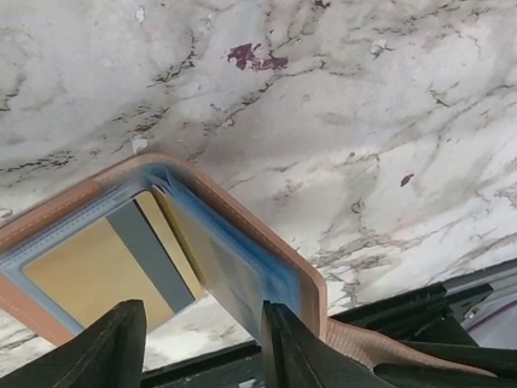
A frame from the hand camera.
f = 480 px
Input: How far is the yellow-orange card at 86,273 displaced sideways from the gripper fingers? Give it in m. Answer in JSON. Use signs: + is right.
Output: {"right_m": -0.049}
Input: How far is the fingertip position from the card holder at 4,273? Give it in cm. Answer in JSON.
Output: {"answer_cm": 7.9}
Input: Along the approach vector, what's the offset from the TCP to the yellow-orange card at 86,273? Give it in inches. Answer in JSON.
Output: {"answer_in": 1.4}
